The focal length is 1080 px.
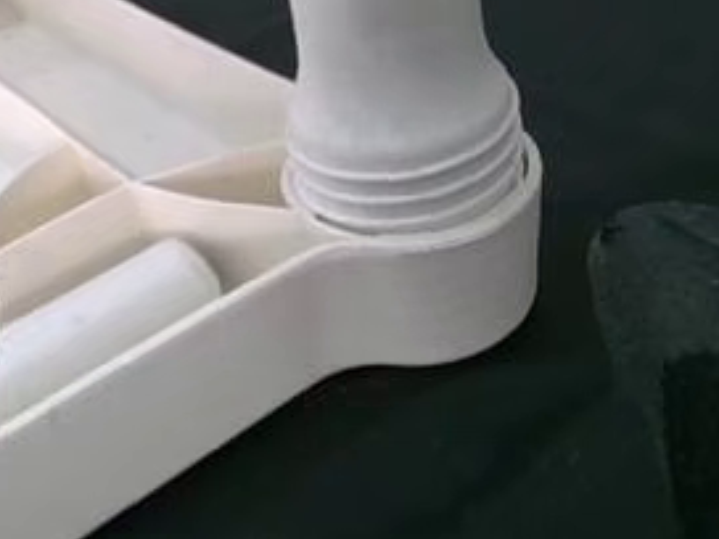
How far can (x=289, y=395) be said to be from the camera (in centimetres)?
23.9

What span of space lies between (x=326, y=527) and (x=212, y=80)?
0.144 m

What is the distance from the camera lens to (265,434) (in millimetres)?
236

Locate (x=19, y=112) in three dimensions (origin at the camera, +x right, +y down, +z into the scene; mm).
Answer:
(-98, -45, 297)

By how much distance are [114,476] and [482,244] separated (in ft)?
0.290

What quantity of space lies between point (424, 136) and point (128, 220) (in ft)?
0.244

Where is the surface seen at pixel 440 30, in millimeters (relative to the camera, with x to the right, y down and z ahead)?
(15, -46, 207)

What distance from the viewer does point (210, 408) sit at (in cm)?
22.4

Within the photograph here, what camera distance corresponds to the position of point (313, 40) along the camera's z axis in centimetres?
21.0

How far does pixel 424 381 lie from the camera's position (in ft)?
0.794

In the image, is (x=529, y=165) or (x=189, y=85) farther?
(x=189, y=85)

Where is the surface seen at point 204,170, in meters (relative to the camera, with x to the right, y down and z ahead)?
(-0.037, -0.023, 0.250)

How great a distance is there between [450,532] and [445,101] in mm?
83

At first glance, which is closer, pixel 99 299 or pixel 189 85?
pixel 99 299

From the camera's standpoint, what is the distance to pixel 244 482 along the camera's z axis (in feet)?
0.744

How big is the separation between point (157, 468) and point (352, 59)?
0.305ft

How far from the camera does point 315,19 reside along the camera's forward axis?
0.206 m

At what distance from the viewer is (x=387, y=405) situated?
0.239 m

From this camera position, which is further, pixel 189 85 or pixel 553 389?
pixel 189 85

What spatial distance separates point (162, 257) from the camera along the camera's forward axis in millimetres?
236

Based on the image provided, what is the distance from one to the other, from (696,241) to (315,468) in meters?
0.151
